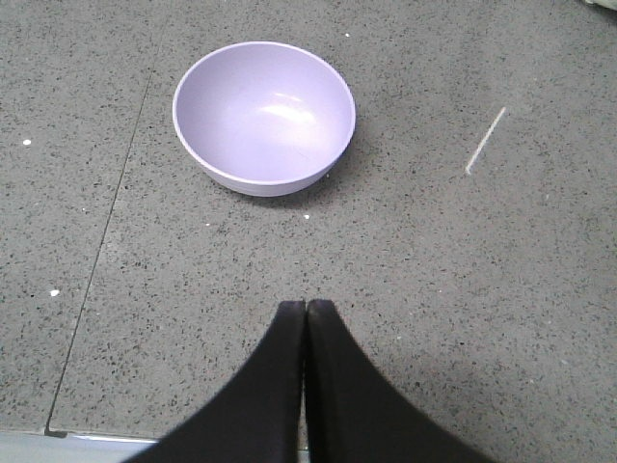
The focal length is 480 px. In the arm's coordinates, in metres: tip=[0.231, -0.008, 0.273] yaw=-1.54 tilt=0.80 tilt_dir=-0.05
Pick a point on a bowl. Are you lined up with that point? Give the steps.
Bowl: at (264, 111)
Where the gripper would land if lowered vertically: (275, 395)
Error right in the picture ≈ -0.017 m
Error up in the picture ≈ 0.222 m
Picture right, in the arm's axes = (cos(yaw), sin(yaw)) = (cos(-1.54), sin(-1.54)) = (0.031, -1.000)
Picture up, in the arm's axes = (-sin(yaw), cos(yaw)) = (1.000, 0.031)
Move = error right × picture right + error up × picture up = -0.017 × (0.031, -1.000) + 0.222 × (1.000, 0.031) = (0.221, 0.024) m
Goal = tip + move = (0.231, -0.008) + (0.221, 0.024) = (0.452, 0.016) m
Length of the move = √(0.221² + 0.024²) = 0.222 m
Lined up (within 0.02 m)? 0.222 ≥ 0.02, so no
